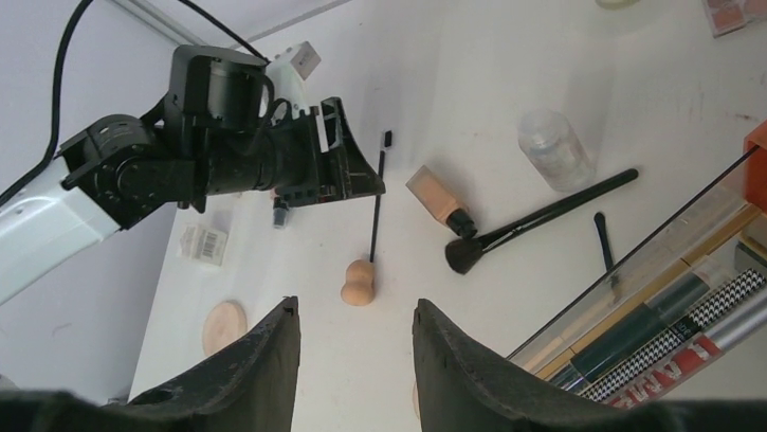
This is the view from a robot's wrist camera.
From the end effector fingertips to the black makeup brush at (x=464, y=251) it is thirty-four centimetres.
